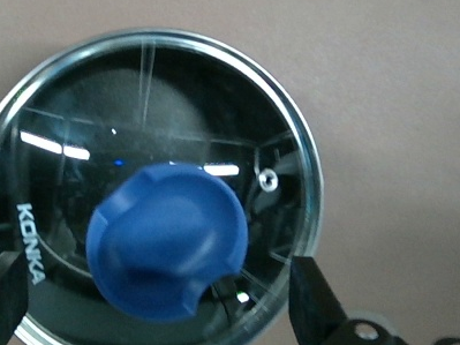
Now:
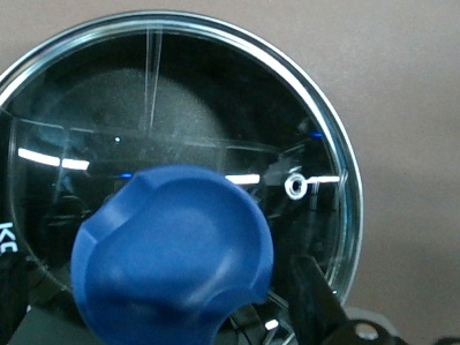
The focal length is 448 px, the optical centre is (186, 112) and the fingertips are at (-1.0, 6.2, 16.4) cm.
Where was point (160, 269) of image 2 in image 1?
[156, 245]
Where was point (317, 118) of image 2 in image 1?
[289, 124]
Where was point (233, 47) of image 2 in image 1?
[220, 60]
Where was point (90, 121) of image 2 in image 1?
[90, 114]
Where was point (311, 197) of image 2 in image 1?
[280, 187]
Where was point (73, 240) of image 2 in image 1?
[88, 220]
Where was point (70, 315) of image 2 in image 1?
[71, 284]
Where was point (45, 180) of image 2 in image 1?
[55, 166]
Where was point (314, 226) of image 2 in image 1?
[282, 214]
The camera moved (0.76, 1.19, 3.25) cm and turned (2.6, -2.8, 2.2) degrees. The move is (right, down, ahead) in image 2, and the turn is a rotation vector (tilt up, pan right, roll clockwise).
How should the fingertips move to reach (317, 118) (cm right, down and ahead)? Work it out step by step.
In image 1: (289, 124)
Lens distortion: small
With the camera's turn undone = (289, 124) rotated by (-2.6, 2.8, -2.2) degrees = (313, 140)
Parallax in y = 140 - 118 = 22 px
Pixels from centre = 140 - 112 = 28 px
Depth = (focal length · move down - pixels from centre · move ahead) / parallax = (448 · 1.19 - 28 · 3.25) / 22 = (533.12 - 91) / 22 = 442.12 / 22 = 20.1 cm
Right of the camera = (x - centre x) · depth / focal length = (317 - 186) · 20.1 / 448 = 5.9 cm
Down from the camera = (y - centre y) · depth / focal length = (118 - 112) · 20.1 / 448 = 0.3 cm
Offset = (right, down, depth) - fingertips = (5.9, 0.3, 20.1) - (-1.0, 6.2, 16.4) = (6.9, -5.9, 3.7) cm
Would the fingertips close on that exact spot? no
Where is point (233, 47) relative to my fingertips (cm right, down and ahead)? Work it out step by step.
In image 1: (220, 60)
Lens distortion: small
With the camera's turn undone = (220, 60) rotated by (-2.6, 2.8, -2.2) degrees = (240, 79)
Parallax in y = 79 - 47 = 32 px
Pixels from centre = 79 - 112 = -33 px
Depth = (focal length · move down - pixels from centre · move ahead) / parallax = (448 · 1.19 - (-33) · 3.25) / 32 = (533.12 - (-107.25)) / 32 = 640.37 / 32 = 20.0 cm
Right of the camera = (x - centre x) · depth / focal length = (233 - 186) · 20.0 / 448 = 2.1 cm
Down from the camera = (y - centre y) · depth / focal length = (47 - 112) · 20.0 / 448 = -2.9 cm
Offset = (right, down, depth) - fingertips = (2.1, -2.9, 20.0) - (-1.0, 6.2, 16.4) = (3.1, -9.1, 3.6) cm
Would the fingertips close on that exact spot? no
